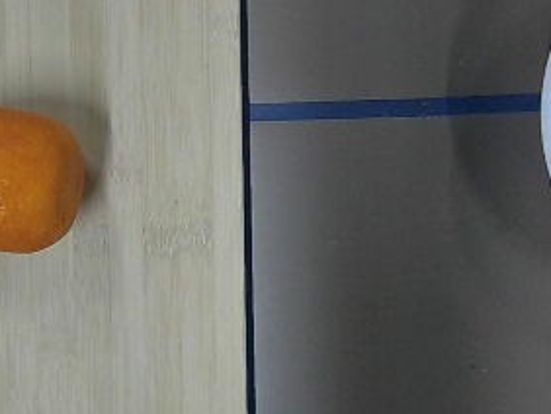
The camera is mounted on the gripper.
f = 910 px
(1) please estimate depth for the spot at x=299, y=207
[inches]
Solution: 19.8 inches
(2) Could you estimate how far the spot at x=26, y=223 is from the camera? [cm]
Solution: 42.9 centimeters
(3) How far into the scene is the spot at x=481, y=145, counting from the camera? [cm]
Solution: 50.0 centimeters
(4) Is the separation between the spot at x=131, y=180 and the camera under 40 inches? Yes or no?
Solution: yes
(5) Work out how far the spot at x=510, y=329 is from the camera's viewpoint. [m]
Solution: 0.513 meters
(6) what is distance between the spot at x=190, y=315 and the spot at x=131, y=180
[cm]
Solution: 8.0 centimeters
